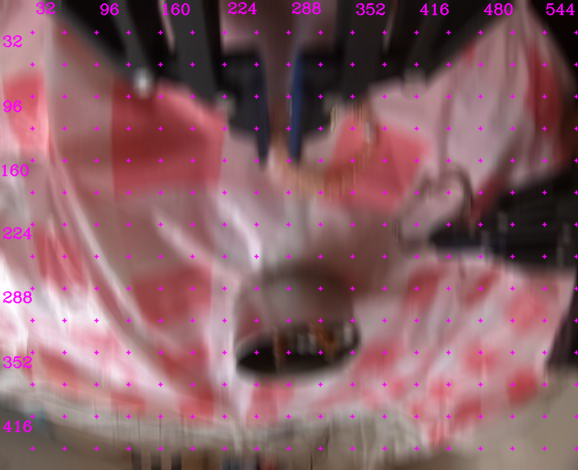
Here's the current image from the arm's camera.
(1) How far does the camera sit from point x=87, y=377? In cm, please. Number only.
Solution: 26.2
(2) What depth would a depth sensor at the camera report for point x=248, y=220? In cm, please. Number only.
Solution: 15.0
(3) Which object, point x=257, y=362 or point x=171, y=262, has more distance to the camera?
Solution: point x=257, y=362
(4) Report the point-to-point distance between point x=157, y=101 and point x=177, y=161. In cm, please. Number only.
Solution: 3.1
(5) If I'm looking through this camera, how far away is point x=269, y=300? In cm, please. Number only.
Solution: 17.0
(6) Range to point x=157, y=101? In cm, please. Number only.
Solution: 9.2
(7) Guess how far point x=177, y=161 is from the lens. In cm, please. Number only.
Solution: 11.2
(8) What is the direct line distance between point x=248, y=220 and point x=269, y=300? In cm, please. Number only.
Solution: 5.6
